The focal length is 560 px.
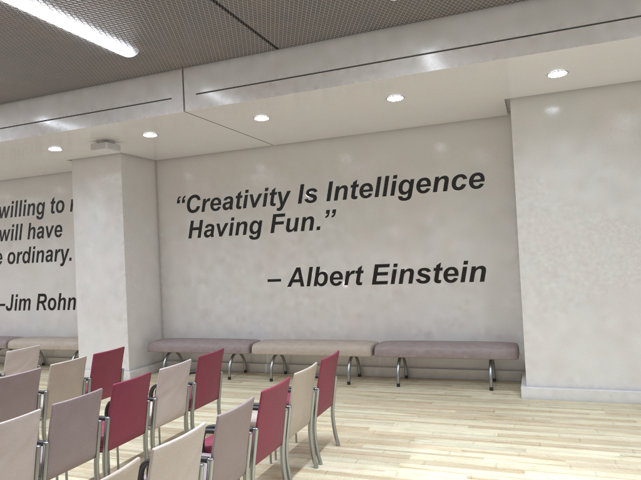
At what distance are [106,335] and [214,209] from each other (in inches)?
102

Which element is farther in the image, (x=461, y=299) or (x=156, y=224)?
(x=156, y=224)

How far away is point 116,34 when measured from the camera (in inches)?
211

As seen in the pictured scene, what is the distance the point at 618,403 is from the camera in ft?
19.9

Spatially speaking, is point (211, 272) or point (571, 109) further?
point (211, 272)

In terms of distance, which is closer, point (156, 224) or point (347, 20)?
point (347, 20)

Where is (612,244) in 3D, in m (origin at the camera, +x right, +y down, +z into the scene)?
(3.24, 0.05, 6.15)

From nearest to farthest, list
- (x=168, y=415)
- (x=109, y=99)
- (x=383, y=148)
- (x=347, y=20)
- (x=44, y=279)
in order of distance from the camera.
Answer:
(x=168, y=415), (x=347, y=20), (x=109, y=99), (x=383, y=148), (x=44, y=279)

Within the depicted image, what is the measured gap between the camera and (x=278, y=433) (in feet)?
13.1

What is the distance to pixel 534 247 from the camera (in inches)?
254

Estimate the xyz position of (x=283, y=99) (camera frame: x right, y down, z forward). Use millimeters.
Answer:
(-407, -1547, 6062)

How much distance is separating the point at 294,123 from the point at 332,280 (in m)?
2.42

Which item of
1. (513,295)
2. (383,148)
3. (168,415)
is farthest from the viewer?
(383,148)

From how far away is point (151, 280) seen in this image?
9.14m

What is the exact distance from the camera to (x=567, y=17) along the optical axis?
492 centimetres

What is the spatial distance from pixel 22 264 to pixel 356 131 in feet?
22.9

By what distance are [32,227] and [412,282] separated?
7.24 metres

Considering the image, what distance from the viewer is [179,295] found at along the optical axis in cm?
922

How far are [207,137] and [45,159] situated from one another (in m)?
2.94

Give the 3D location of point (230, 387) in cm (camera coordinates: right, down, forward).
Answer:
(-125, 204, 767)

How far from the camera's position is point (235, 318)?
884 cm

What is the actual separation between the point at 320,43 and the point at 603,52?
8.88 feet

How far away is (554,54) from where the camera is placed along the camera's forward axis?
5.04 metres
